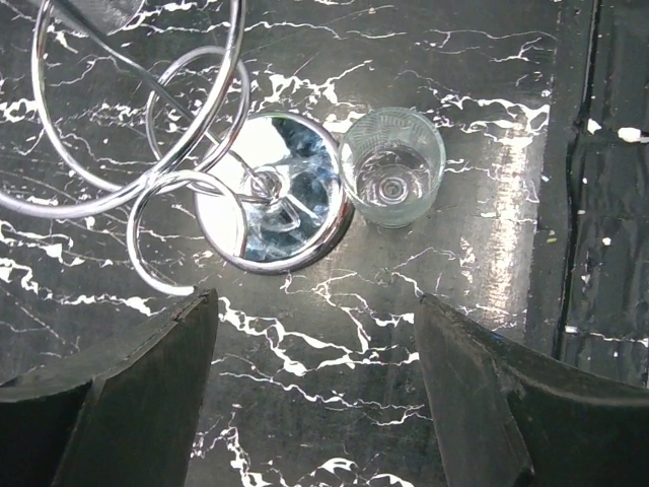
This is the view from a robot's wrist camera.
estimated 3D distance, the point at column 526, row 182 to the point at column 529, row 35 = 13.1cm.
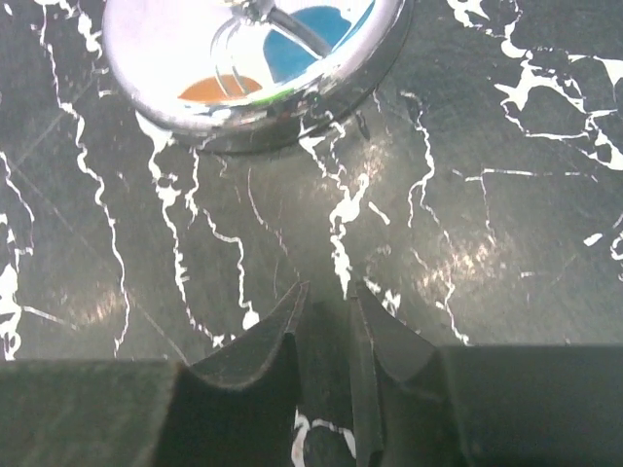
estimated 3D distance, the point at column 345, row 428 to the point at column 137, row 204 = 12.9cm.
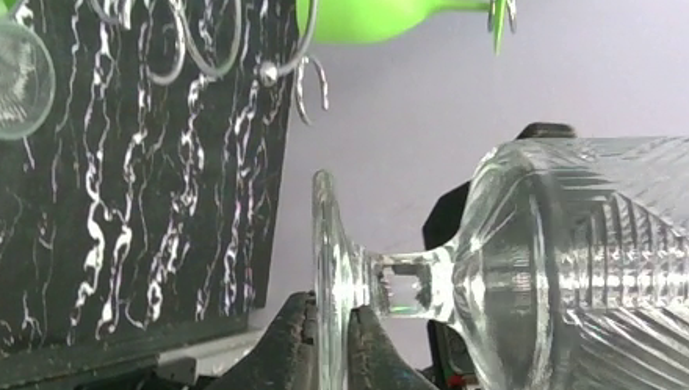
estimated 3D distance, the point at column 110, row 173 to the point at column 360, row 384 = 59.7cm.
